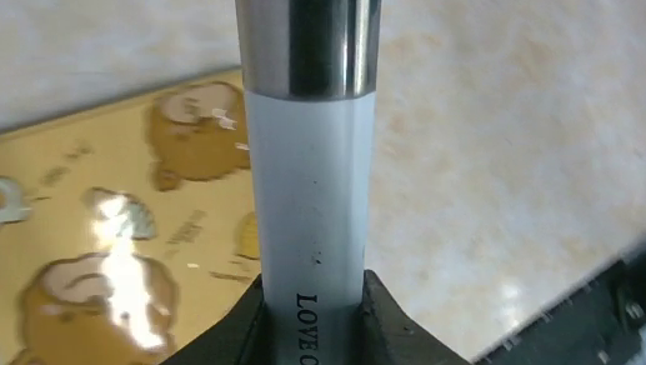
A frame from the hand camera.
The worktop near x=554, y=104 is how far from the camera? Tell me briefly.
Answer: The depth is 42.7 centimetres.
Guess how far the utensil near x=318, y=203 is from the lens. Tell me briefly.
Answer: That's 9.6 centimetres.
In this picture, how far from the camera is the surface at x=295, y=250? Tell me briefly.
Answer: 10.2 centimetres from the camera.
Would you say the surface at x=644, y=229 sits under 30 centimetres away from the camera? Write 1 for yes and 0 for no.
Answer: 0
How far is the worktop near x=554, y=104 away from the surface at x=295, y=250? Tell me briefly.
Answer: It comes to 38.2 centimetres.
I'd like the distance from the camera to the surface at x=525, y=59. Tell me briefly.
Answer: 40.7 centimetres.
